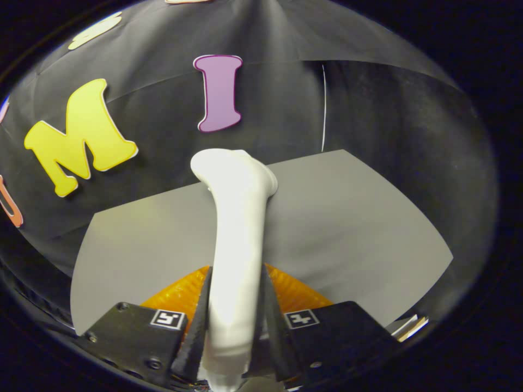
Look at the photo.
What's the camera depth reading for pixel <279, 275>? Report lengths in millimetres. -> 116 millimetres.
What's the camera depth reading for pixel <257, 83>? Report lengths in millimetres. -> 412 millimetres.
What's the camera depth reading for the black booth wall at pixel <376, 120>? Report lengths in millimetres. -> 346 millimetres.
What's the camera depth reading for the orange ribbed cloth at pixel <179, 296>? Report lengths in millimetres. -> 80 millimetres.
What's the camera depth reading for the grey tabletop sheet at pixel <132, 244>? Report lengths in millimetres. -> 164 millimetres.
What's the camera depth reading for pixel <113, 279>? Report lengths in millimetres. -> 120 millimetres.
